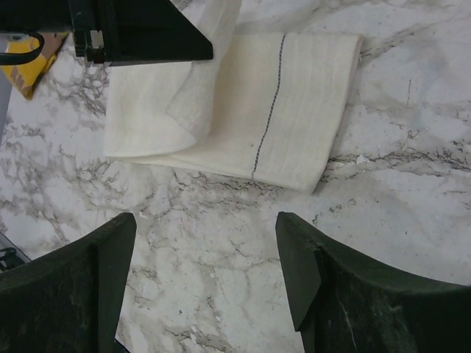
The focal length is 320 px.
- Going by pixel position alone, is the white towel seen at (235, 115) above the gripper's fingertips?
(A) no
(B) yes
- (B) yes
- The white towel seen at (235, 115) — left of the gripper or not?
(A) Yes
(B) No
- (B) No
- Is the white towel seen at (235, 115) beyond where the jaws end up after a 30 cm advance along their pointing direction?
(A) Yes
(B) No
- (B) No
